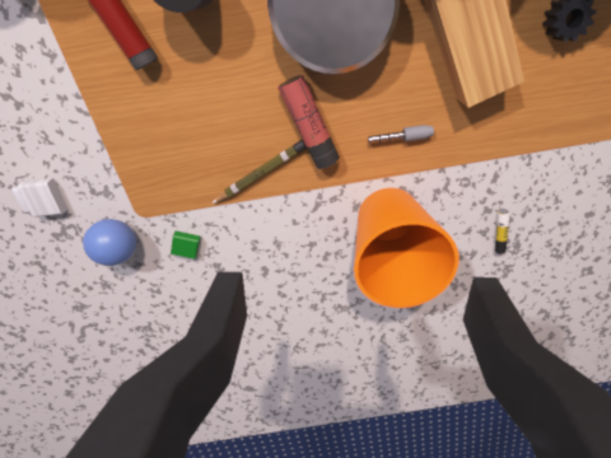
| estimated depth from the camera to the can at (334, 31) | 27 centimeters |
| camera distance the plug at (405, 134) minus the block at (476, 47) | 5 centimeters |
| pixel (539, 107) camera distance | 33 centimeters |
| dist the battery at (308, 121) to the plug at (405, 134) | 8 centimeters |
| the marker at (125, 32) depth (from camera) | 29 centimeters |
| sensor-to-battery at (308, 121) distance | 32 centimeters |
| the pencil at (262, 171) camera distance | 35 centimeters |
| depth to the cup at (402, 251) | 37 centimeters |
